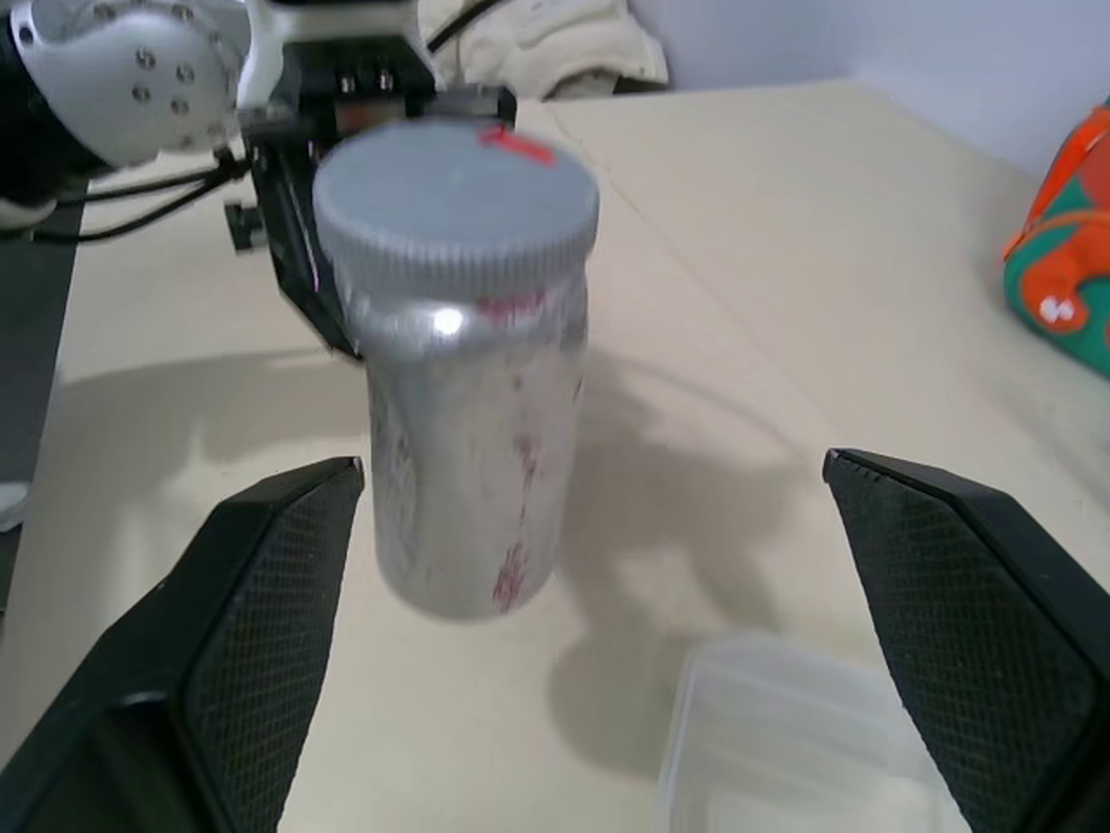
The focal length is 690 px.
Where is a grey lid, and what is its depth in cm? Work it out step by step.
Position in the image: (434, 209)
Endpoints: (316, 209), (597, 209)
Size in the image = 597 - 316 = 281 px
Actual size ≈ 4.6 cm
Distance from the camera = focal length · actual size / size in the image = 690 · 4.6 / 281 = 11.3 cm
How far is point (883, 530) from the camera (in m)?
0.089
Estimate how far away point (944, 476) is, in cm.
8.3
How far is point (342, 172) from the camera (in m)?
0.119
